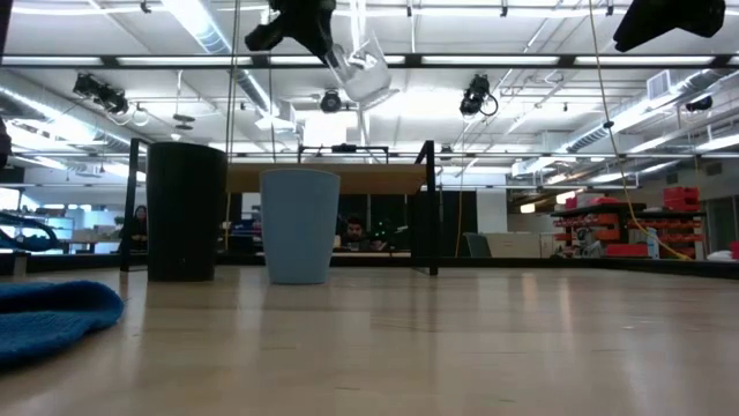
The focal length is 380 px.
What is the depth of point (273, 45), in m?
0.565
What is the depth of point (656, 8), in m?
0.334
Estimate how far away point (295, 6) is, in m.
0.486
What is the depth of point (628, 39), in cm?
36.8
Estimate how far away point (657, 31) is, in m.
0.358
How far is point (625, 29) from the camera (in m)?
0.353
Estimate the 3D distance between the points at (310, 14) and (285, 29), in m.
0.040
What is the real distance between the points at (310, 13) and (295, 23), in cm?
2.9
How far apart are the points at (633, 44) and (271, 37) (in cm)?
43.4
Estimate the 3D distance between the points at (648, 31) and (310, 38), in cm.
37.8
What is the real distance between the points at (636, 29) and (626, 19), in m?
0.015
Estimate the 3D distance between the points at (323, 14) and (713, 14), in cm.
42.5
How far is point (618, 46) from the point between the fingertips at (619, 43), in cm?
0.7
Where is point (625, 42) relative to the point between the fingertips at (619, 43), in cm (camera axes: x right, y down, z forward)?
0.8, -0.3, 0.3
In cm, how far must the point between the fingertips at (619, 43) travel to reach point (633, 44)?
1.4
